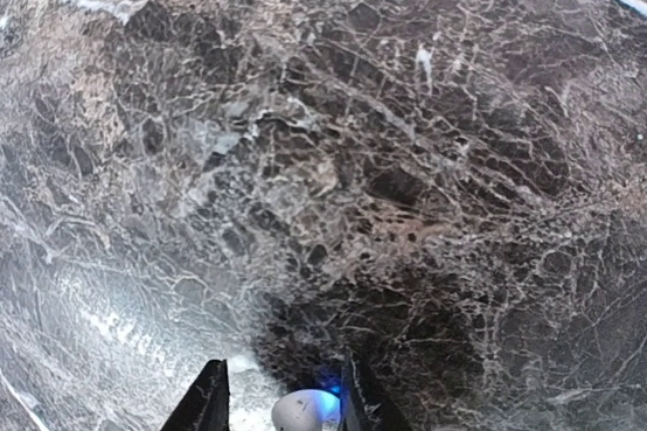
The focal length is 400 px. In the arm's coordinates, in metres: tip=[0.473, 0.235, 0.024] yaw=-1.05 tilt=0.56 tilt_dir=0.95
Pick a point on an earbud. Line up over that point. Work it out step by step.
Earbud: at (300, 414)
Going straight down, the gripper lands at: (292, 366)
Offset right in the image ~ 0.004 m
Offset up in the image ~ -0.011 m
Image right, in the arm's axes = (cos(yaw), sin(yaw)) = (cos(-1.05), sin(-1.05)) = (0.498, -0.867)
Image up, in the arm's axes = (-sin(yaw), cos(yaw)) = (0.867, 0.498)
Move = offset right * image right + offset up * image up = 0.004 * (0.498, -0.867) + (-0.011) * (0.867, 0.498) = (-0.008, -0.009) m
New position = tip + move = (0.473, 0.235) + (-0.008, -0.009) = (0.465, 0.226) m
Length of the move = sqrt((-0.008)**2 + (-0.009)**2) = 0.012 m
Lined up already (within 0.02 m)? 0.012 < 0.02, so yes
